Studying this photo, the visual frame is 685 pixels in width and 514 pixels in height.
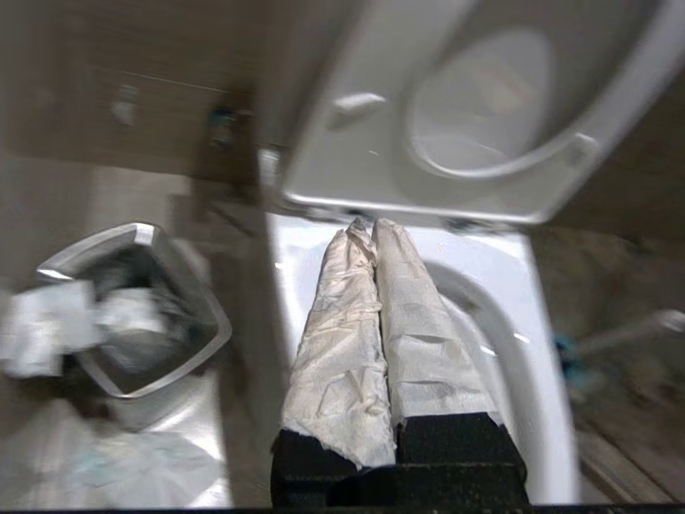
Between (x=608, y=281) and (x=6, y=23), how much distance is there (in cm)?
143.4

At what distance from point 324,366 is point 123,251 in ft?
2.17

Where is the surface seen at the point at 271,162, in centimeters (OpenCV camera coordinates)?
(-9.2, -12.0, 58.2)

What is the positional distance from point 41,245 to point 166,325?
8.17 inches

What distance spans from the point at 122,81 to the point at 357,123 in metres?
0.55

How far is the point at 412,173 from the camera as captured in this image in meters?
0.59

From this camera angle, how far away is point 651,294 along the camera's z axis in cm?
135.3

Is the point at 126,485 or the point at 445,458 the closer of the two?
the point at 445,458

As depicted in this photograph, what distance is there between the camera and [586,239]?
141.0 cm

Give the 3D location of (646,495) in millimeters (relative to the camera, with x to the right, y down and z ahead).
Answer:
(684, 538, 1057)

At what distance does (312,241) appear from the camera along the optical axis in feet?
1.99

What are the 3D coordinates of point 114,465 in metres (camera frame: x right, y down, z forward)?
(-0.390, 0.355, 0.763)

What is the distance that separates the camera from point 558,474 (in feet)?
1.89

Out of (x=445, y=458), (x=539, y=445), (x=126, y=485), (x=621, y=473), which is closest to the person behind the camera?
(x=445, y=458)

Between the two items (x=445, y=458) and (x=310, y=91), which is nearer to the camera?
(x=445, y=458)

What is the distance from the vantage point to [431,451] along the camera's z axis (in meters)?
0.07

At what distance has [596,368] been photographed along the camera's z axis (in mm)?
943

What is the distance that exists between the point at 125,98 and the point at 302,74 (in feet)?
1.75

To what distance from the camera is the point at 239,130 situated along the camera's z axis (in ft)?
3.12

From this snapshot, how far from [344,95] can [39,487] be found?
2.353ft

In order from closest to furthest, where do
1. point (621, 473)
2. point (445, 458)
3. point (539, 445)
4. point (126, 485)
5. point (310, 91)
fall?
point (445, 458), point (310, 91), point (539, 445), point (126, 485), point (621, 473)

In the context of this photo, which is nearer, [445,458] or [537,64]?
[445,458]

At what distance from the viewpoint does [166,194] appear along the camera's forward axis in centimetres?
106.3
